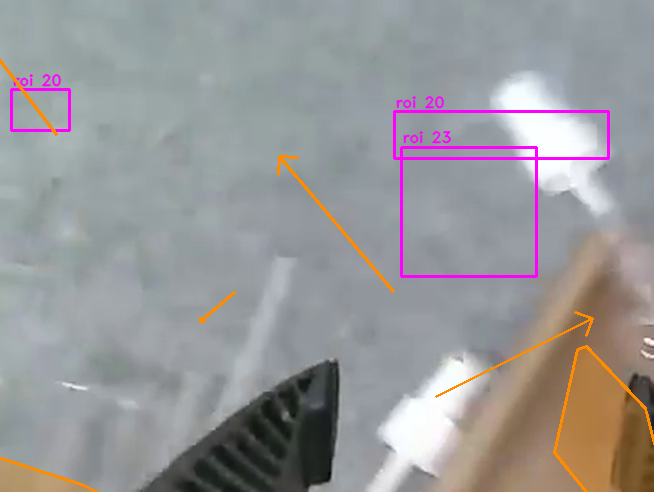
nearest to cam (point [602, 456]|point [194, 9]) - Point [602, 456]
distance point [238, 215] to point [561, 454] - 15.2 cm
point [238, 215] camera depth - 30.0 cm
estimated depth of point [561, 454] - 26.5 cm
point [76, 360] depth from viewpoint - 28.0 cm
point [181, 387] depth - 27.6 cm
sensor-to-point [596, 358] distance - 27.6 cm
